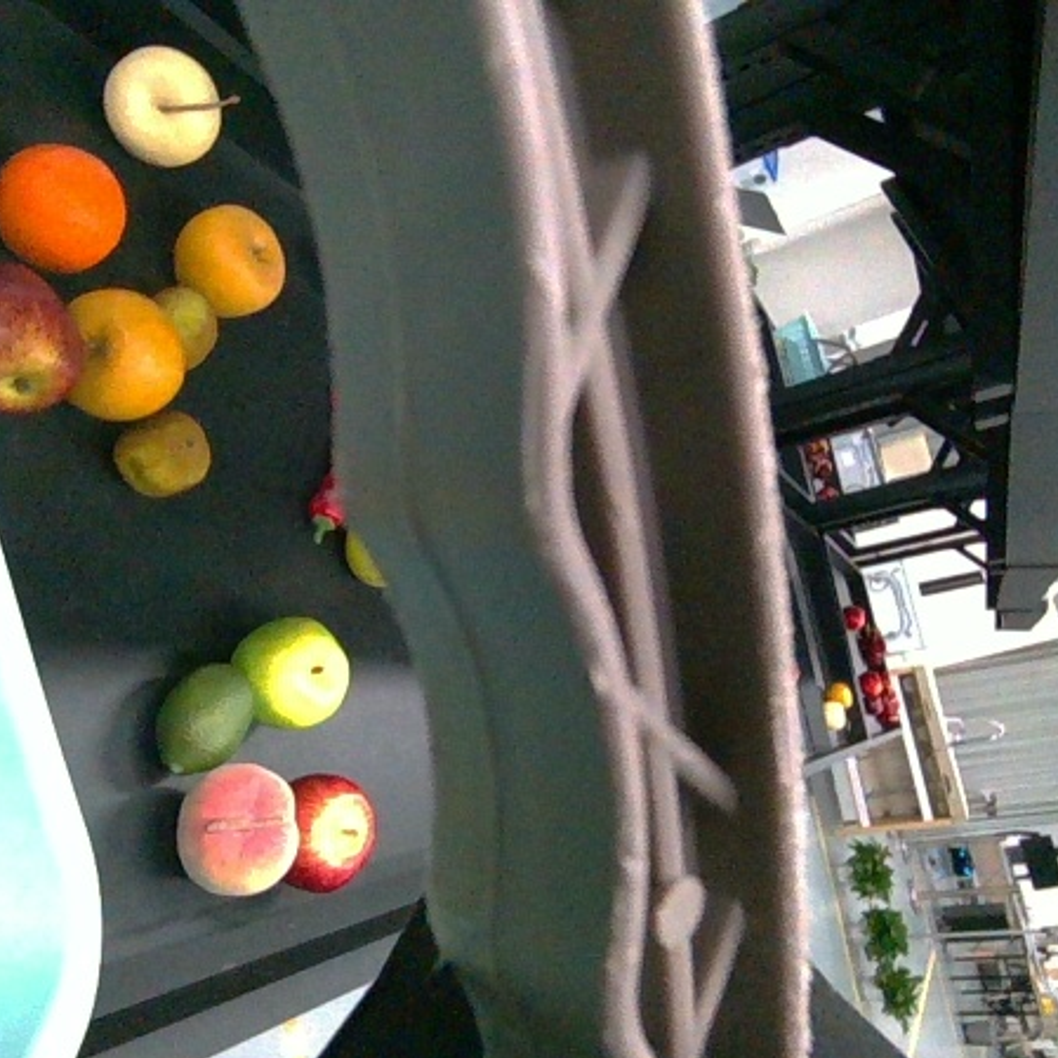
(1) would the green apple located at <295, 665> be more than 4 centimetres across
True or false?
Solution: true
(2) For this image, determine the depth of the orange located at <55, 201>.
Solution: 55.5 centimetres
